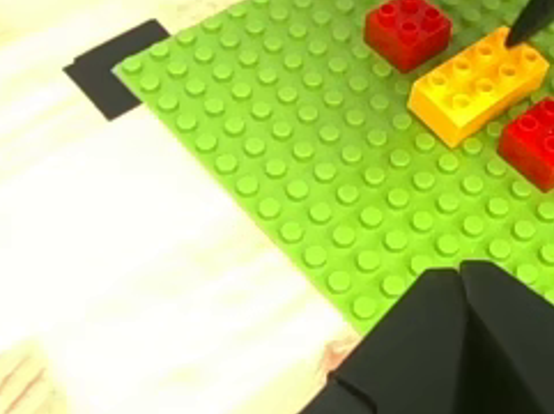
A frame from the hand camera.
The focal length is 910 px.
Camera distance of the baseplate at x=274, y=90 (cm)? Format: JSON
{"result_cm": 44.4}
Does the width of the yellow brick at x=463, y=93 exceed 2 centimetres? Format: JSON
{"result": true}
